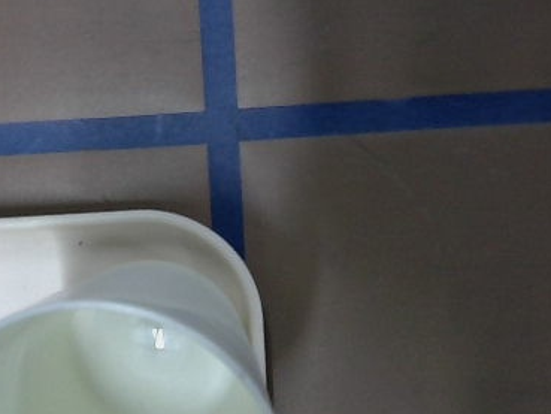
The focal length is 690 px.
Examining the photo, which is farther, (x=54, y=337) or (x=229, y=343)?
(x=54, y=337)

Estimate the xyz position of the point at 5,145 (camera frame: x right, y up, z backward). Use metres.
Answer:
(-0.083, 0.019, -0.208)

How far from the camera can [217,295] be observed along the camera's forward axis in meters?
0.210

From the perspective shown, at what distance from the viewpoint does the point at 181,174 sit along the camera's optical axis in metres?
0.211

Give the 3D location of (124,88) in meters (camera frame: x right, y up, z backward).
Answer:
(-0.046, 0.036, -0.206)

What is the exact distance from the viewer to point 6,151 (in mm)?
208

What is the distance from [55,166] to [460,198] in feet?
0.407

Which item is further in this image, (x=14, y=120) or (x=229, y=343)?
(x=14, y=120)

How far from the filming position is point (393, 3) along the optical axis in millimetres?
206

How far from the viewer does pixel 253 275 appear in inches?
8.54

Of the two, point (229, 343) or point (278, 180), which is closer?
point (229, 343)

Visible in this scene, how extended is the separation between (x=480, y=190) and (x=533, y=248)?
0.98 inches

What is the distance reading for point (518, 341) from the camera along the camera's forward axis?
0.730 ft

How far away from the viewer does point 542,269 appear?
219 millimetres

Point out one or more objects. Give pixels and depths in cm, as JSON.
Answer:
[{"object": "pale cup", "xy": [118, 396], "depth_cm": 21.8}]

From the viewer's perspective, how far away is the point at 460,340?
222 mm

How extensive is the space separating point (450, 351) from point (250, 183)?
83mm

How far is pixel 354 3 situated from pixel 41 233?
0.117 m
